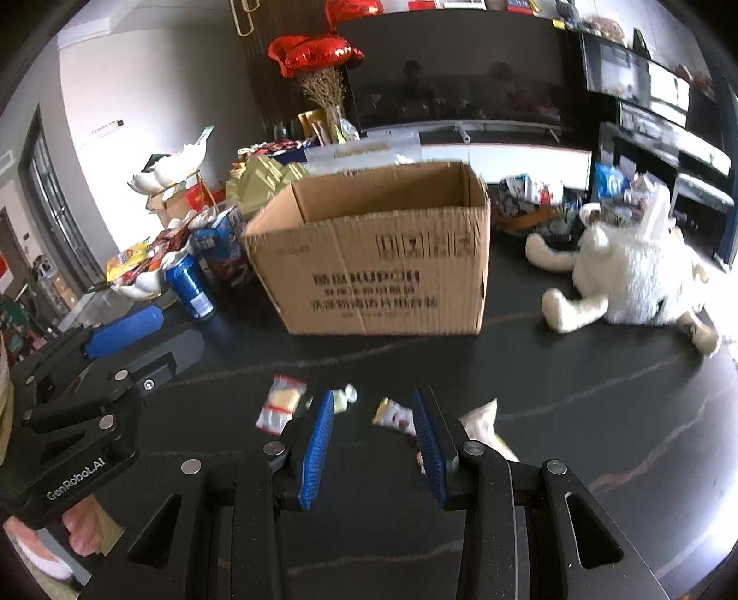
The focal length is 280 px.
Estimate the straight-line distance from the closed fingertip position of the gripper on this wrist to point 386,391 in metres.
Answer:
0.15

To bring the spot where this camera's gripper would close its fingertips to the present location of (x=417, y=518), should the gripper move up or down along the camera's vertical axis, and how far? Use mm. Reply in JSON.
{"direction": "down", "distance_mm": 123}

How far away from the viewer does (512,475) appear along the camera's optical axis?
0.07 meters

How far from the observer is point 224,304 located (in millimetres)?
437

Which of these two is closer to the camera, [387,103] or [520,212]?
[520,212]

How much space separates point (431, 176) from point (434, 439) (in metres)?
0.32

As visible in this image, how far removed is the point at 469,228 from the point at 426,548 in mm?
254

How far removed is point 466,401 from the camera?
251 millimetres

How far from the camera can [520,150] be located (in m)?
1.03

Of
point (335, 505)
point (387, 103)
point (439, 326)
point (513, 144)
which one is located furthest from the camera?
point (387, 103)

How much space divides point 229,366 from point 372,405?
203mm

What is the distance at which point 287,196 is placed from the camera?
0.34 meters

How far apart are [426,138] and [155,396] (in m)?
1.47

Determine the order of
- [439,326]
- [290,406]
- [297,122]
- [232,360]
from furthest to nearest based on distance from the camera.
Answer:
1. [297,122]
2. [232,360]
3. [439,326]
4. [290,406]

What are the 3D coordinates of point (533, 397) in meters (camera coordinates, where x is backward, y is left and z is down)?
(-0.235, -0.154, 0.077)

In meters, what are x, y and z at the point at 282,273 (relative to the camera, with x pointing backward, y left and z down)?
(-0.276, 0.093, -0.044)

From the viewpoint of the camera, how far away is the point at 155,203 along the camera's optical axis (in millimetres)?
1633

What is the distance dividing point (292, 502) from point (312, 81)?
1.66 meters

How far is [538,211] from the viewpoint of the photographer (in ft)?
1.18

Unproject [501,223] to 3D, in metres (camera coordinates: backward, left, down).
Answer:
(-0.413, -0.209, -0.154)

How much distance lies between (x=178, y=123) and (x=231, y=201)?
2523mm

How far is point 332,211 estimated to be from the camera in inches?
14.51

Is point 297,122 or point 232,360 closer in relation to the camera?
point 232,360

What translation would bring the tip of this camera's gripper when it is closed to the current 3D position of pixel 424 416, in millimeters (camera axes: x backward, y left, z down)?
(32, -17, -1)

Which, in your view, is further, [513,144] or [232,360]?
[513,144]

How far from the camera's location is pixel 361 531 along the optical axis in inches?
7.18

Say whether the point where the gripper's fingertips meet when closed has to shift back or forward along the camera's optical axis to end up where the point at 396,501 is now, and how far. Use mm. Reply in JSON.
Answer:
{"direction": "forward", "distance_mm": 68}
